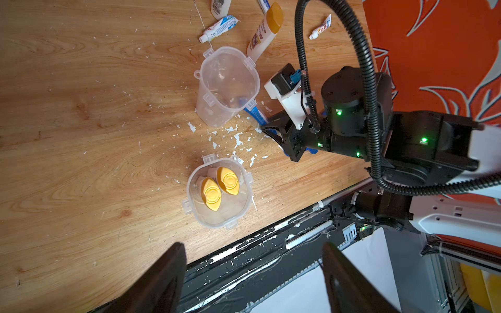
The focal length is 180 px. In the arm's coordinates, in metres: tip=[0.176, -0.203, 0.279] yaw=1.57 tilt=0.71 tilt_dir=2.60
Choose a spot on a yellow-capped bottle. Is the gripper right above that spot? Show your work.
Yellow-capped bottle: at (223, 175)
Where the gripper would land: (208, 206)
Gap right in the image ≈ 0.018 m
Gap up in the image ≈ 0.038 m
Image right, in the arm's axes = (cos(yaw), sin(yaw)) = (cos(1.57), sin(1.57)) = (0.001, 1.000)
Image up, in the arm's axes = (-sin(yaw), cos(yaw)) = (-1.000, 0.001)
Move = gap right * image right + gap up * image up = 0.018 * (0.001, 1.000) + 0.038 * (-1.000, 0.001) = (-0.038, 0.018) m
New position = tip + move = (0.176, -0.203) + (-0.038, 0.018) = (0.138, -0.185) m
Distance to move = sqrt((-0.038)^2 + 0.018^2) = 0.042 m
Lined up (within 0.02 m)? 0.042 >= 0.02, so no
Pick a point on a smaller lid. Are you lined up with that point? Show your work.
Smaller lid: at (274, 14)
Where the gripper would land: (208, 206)
Gap right in the image ≈ 0.100 m
Gap up in the image ≈ 0.291 m
Image right, in the arm's axes = (cos(yaw), sin(yaw)) = (cos(1.57), sin(1.57)) = (0.001, 1.000)
Image up, in the arm's axes = (-sin(yaw), cos(yaw)) = (-1.000, 0.001)
Move = gap right * image right + gap up * image up = 0.100 * (0.001, 1.000) + 0.291 * (-1.000, 0.001) = (-0.291, 0.100) m
New position = tip + move = (0.176, -0.203) + (-0.291, 0.100) = (-0.115, -0.103) m
Distance to move = sqrt((-0.291)^2 + 0.100^2) = 0.308 m
Lined up (within 0.02 m)? 0.308 >= 0.02, so no
